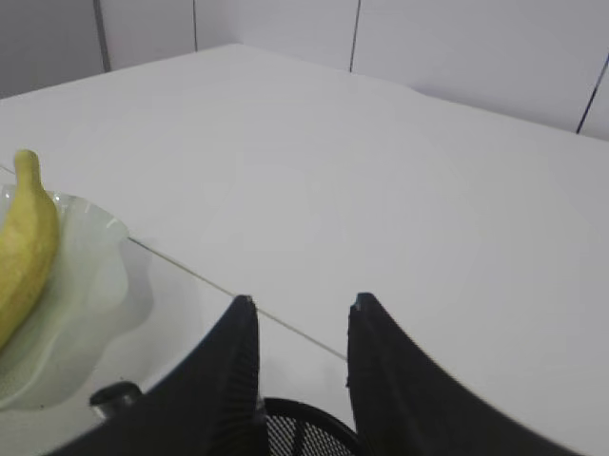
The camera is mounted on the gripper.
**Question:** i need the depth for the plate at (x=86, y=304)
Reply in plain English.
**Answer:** The image puts the plate at (x=86, y=304) at a depth of 32.2 centimetres.

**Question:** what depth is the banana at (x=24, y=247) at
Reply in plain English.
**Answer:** Along the camera's viewing axis, the banana at (x=24, y=247) is 33.7 centimetres out.

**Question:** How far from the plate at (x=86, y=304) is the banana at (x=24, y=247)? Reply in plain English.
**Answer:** As the crow flies, the banana at (x=24, y=247) to the plate at (x=86, y=304) is 6.6 centimetres.

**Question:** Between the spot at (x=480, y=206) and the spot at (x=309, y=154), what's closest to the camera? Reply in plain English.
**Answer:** Of the spot at (x=480, y=206) and the spot at (x=309, y=154), the camera is closer to the spot at (x=480, y=206).

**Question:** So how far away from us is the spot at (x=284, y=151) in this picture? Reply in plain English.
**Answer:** The camera sees the spot at (x=284, y=151) at a depth of 60.2 centimetres.

